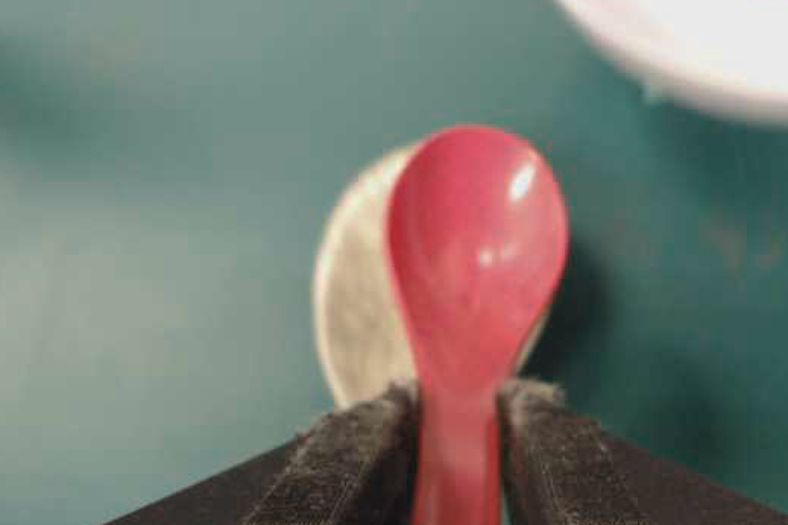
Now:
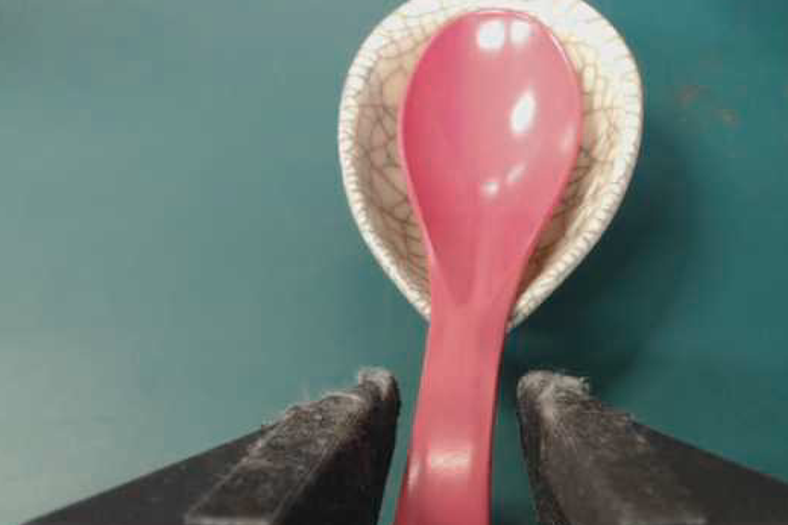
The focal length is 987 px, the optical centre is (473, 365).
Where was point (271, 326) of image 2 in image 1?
[263, 413]
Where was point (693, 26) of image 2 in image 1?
[636, 155]
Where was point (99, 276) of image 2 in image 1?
[138, 357]
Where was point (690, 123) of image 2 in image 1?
[615, 254]
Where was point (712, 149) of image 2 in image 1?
[630, 281]
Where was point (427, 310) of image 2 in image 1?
hidden
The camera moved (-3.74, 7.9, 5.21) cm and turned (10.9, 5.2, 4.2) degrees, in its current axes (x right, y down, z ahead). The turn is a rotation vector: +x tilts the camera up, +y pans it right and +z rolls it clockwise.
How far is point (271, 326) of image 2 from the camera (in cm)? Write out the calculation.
Match in image 1: (263, 413)
Lens distortion: small
With the camera's turn undone = (263, 413) rotated by (-10.9, -5.2, -4.2) degrees = (171, 629)
Disparity in y = 629 - 326 = 303 px
Pixels from centre = 629 - 365 = 264 px
Depth = (focal length * move down - pixels from centre * move ahead) / disparity = (987 * 7.9 - 264 * 5.21) / 303 = (7797.3 - 1375.44) / 303 = 6421.86 / 303 = 21.2 cm
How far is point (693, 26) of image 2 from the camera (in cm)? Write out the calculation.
Match in image 1: (636, 155)
Lens distortion: small
With the camera's turn undone = (636, 155) rotated by (-10.9, -5.2, -4.2) degrees = (534, 339)
Disparity in y = 339 - 26 = 313 px
Pixels from centre = 339 - 365 = -26 px
Depth = (focal length * move down - pixels from centre * move ahead) / disparity = (987 * 7.9 - (-26) * 5.21) / 313 = (7797.3 - (-135.46)) / 313 = 7932.76 / 313 = 25.3 cm
